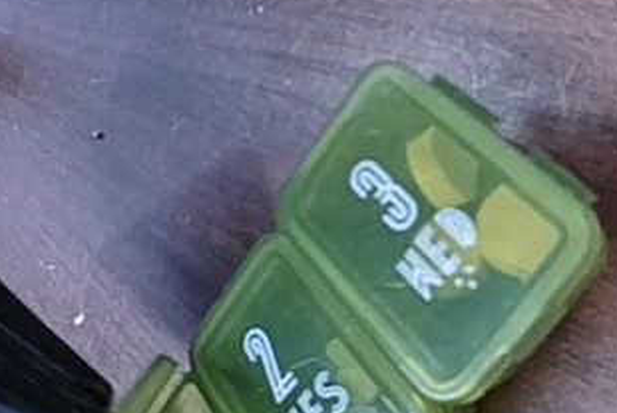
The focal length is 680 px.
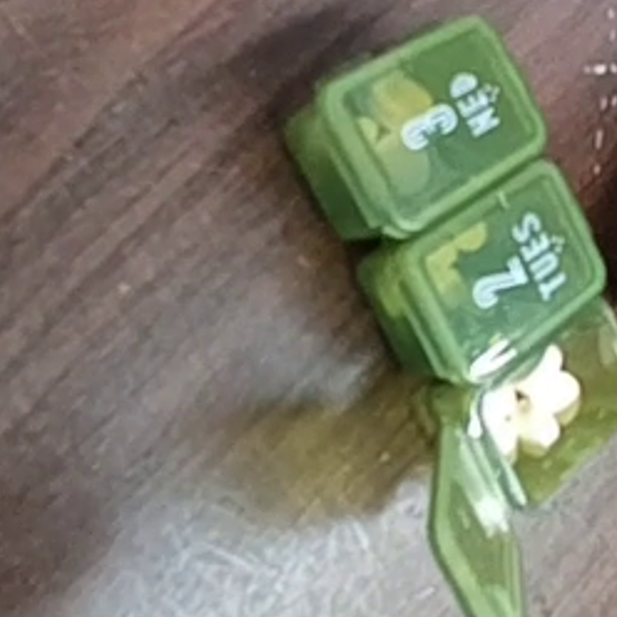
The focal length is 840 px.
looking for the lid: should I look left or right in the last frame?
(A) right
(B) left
(A)
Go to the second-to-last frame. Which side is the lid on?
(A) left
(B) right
(B)
